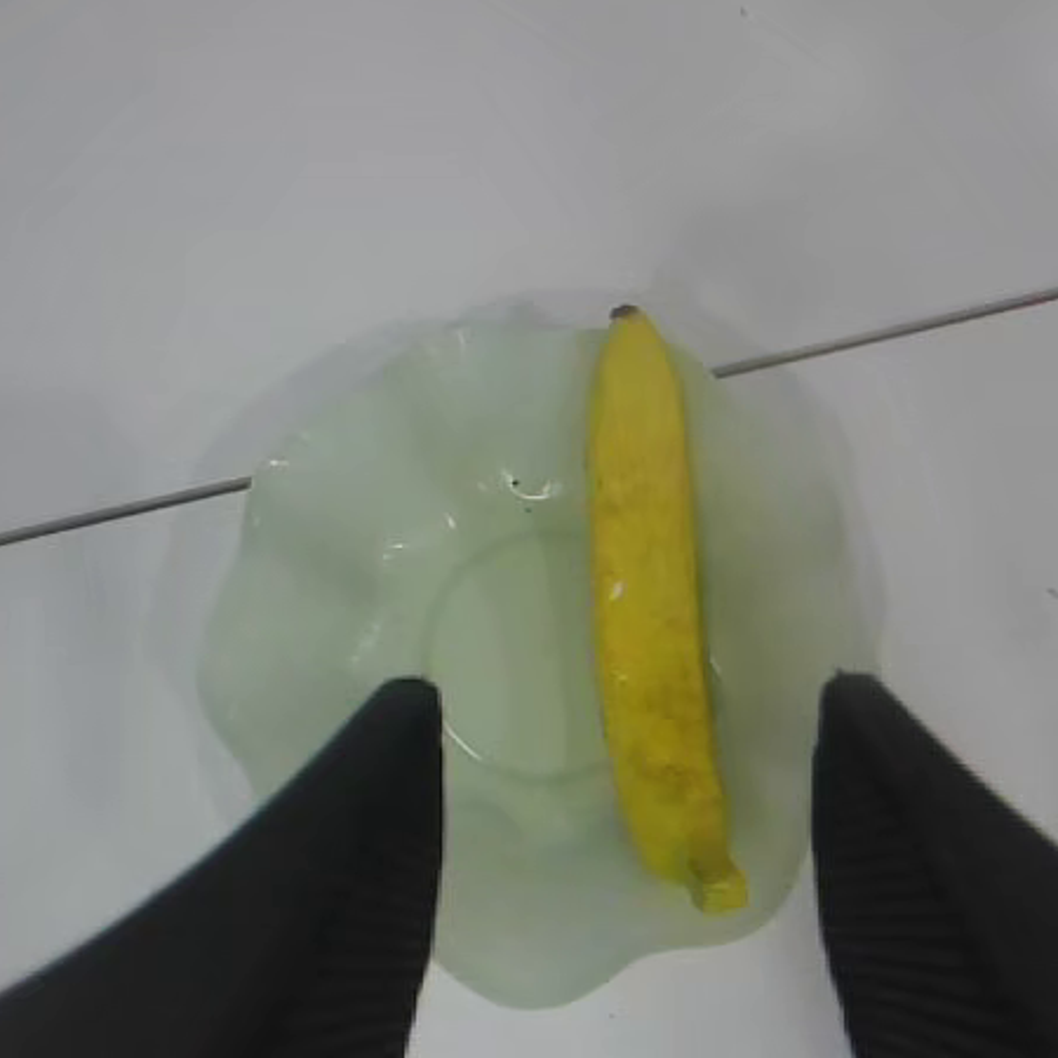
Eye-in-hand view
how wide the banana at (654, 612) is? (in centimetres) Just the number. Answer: 3.7
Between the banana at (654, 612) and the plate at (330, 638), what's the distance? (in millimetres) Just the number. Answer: 114
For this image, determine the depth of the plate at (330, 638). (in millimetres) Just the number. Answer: 404
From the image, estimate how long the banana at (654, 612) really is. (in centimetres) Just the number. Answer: 19.2
